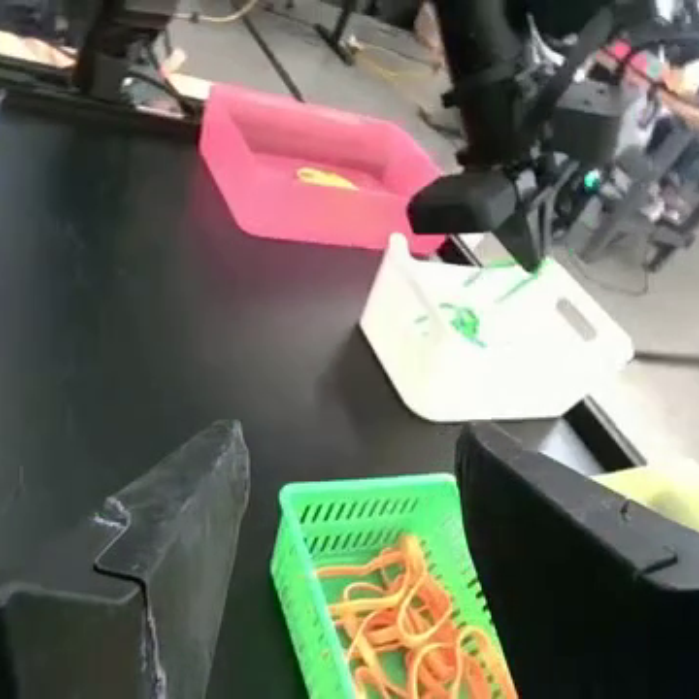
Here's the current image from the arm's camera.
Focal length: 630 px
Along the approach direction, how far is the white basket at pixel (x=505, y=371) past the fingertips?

32.2 centimeters

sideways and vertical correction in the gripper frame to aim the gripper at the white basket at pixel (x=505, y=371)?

Right by 13.5 centimeters, then down by 12.1 centimeters

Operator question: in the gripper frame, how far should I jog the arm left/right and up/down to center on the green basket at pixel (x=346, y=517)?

Right by 1.2 centimeters, then down by 14.4 centimeters

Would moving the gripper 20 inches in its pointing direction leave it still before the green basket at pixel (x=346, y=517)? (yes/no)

No

